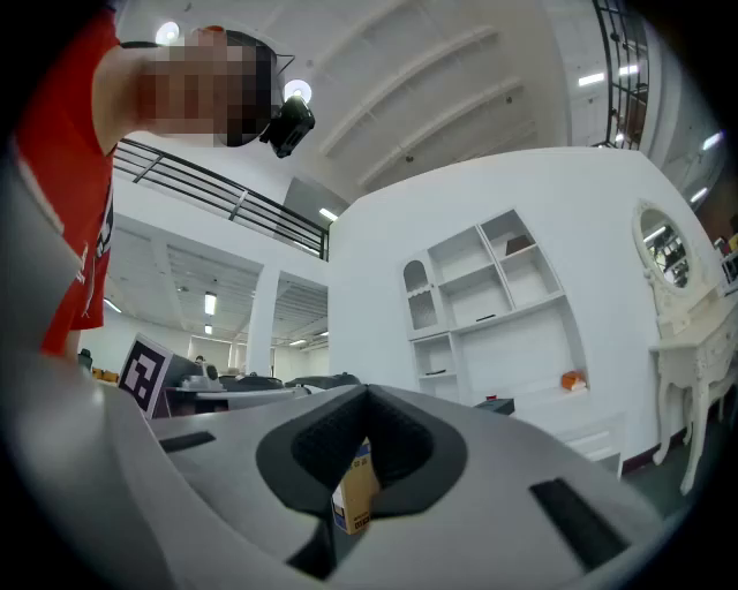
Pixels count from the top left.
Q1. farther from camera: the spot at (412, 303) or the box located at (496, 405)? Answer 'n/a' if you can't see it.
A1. the spot at (412, 303)

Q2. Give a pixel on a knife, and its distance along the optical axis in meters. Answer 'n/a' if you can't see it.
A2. n/a

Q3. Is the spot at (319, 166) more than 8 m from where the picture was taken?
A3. no

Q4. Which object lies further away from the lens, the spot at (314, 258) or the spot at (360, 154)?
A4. the spot at (360, 154)

